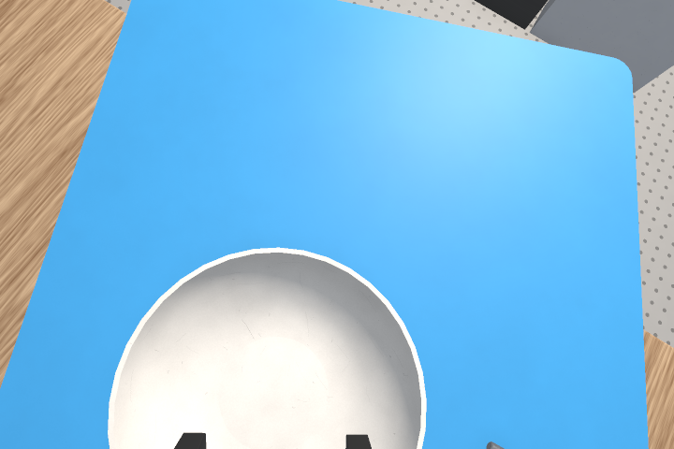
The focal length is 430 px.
lateral correction for the bowl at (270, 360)	Left
TCP correction for the spot at (454, 186)	Right: 11.5 cm / up: 3.0 cm
the bowl along-axis offset from the fingertips	16.8 cm
fingertip plane to the spot at (454, 186)	24.3 cm
L/R offset from the gripper to the spot at (502, 435)	Right: 13.4 cm
fingers to the spot at (502, 435) forward along the approach axis	16.1 cm
